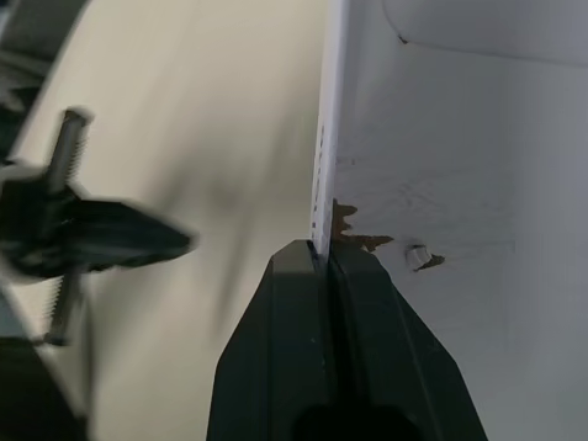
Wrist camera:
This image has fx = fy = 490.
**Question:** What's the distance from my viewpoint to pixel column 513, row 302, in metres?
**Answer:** 0.133 metres

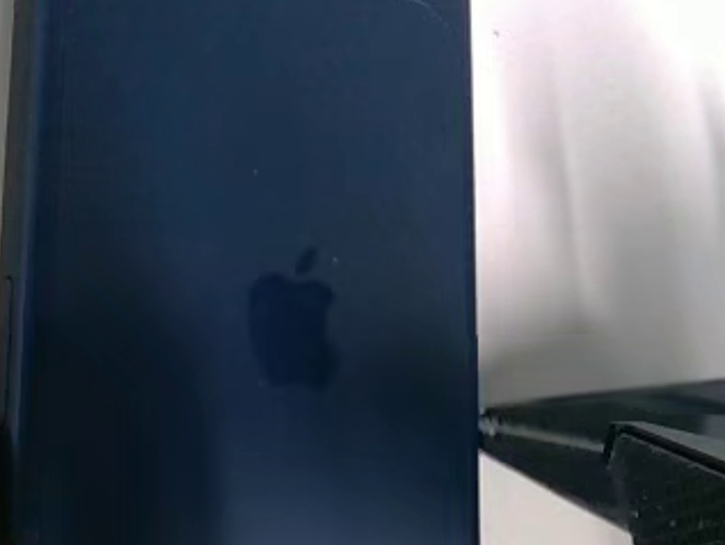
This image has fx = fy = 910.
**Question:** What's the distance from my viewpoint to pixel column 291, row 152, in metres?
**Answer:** 0.116 metres

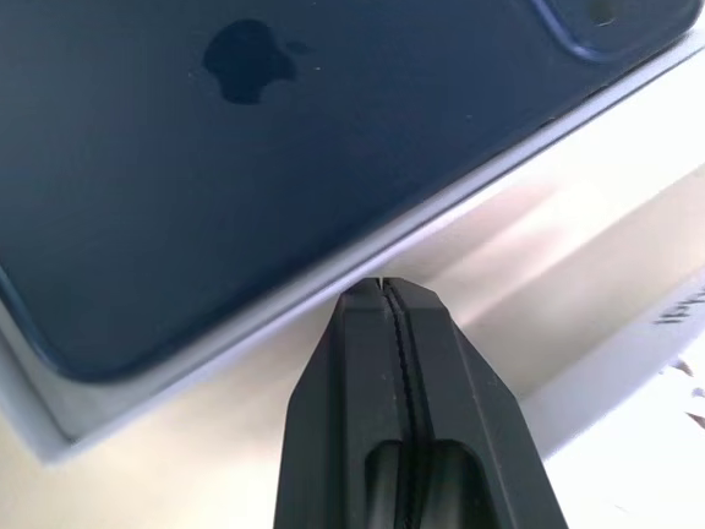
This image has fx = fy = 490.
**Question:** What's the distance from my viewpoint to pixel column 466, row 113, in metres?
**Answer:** 0.100 metres

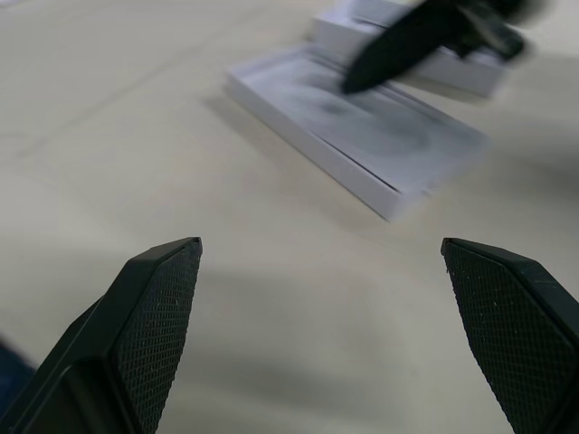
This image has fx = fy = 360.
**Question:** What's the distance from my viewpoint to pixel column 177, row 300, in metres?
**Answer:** 0.083 metres

